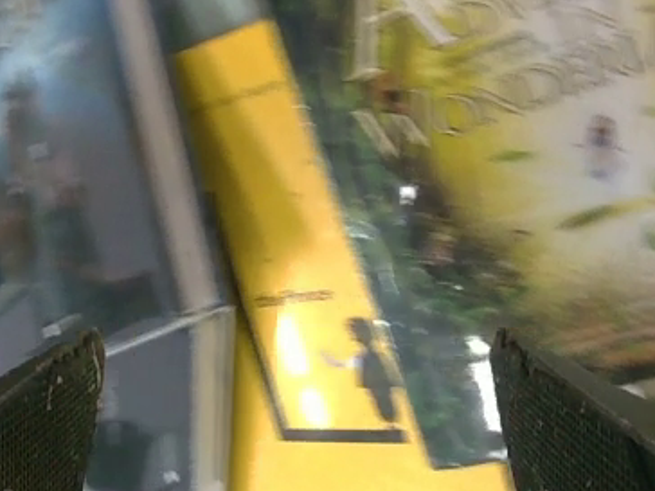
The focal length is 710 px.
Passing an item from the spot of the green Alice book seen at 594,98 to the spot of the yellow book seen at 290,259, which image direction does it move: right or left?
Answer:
Left
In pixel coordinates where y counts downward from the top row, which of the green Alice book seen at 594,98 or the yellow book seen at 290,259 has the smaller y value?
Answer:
The green Alice book
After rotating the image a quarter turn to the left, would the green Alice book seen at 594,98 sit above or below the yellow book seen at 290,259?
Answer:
Above
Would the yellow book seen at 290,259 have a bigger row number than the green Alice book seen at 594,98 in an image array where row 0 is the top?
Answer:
Yes
